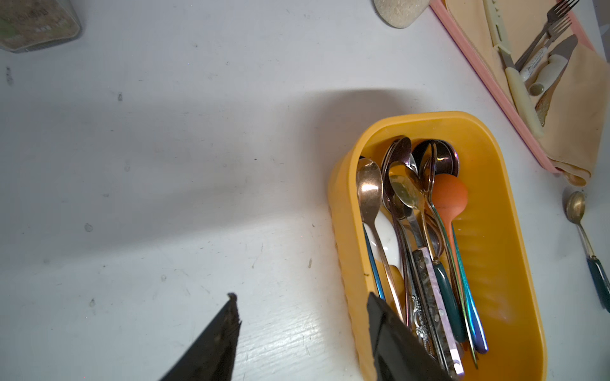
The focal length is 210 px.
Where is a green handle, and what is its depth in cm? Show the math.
Location: (454, 315)
Endpoints: (438, 264), (462, 342)
Size in the image = √((462 - 438)² + (342 - 264)²) = 82 px
Real size ≈ 7.9 cm
Distance from the camera = focal length × real size / size in the image = 210 × 7.9 / 82 = 20.2 cm
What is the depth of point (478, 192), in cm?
21.2
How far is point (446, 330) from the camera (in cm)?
19.9
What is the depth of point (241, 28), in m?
0.199
